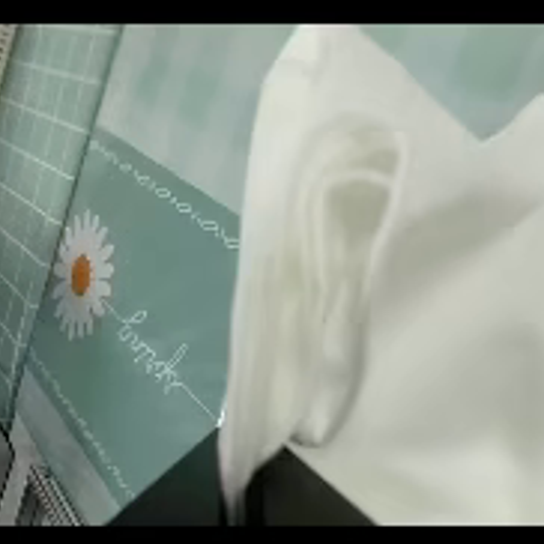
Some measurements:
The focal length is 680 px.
the spot at (x=225, y=85) distance from viewpoint: 50.4 cm
the spot at (x=141, y=231) distance from viewpoint: 58.1 cm
the spot at (x=133, y=279) distance from viewpoint: 58.4 cm
the spot at (x=82, y=339) distance from viewpoint: 64.7 cm
the spot at (x=127, y=357) distance from viewpoint: 57.9 cm
the spot at (x=49, y=225) distance from viewpoint: 73.2 cm
estimated depth of the spot at (x=34, y=491): 69.4 cm
